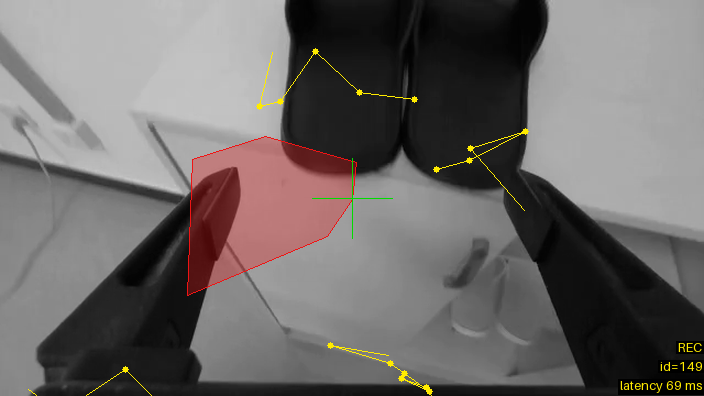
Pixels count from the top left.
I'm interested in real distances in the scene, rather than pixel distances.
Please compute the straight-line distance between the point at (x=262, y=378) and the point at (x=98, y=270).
~47.9cm.

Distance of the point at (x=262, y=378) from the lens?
~75.5cm.

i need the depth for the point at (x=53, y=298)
~82.8cm.

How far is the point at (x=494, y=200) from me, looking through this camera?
~22.9cm.

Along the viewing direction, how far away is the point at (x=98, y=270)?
~85.9cm.

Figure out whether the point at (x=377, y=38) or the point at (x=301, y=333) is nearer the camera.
The point at (x=377, y=38).

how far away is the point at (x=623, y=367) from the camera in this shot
~7.1cm.

